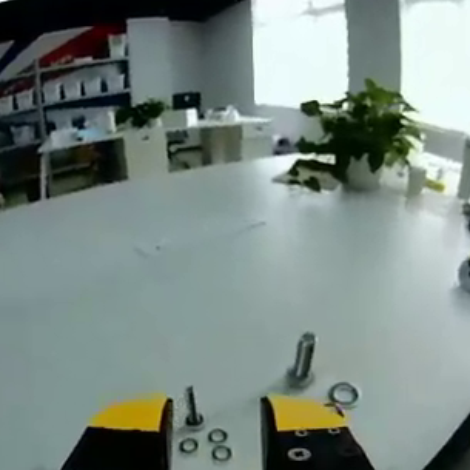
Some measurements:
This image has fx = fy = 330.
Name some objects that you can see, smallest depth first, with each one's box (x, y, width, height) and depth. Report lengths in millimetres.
1. metal ring washer: [328, 382, 33, 26], 318 mm
2. metal bolt: [287, 331, 29, 57], 336 mm
3. green potted plant: [290, 79, 132, 111], 839 mm
4. white cabinet: [122, 126, 48, 53], 2946 mm
5. green potted plant: [116, 99, 50, 30], 3206 mm
6. white storage bin: [15, 88, 19, 23], 4034 mm
7. white storage bin: [43, 82, 20, 21], 4154 mm
8. white storage bin: [108, 34, 18, 25], 4338 mm
9. white storage bin: [83, 76, 20, 21], 4389 mm
10. white storage bin: [106, 74, 20, 18], 4554 mm

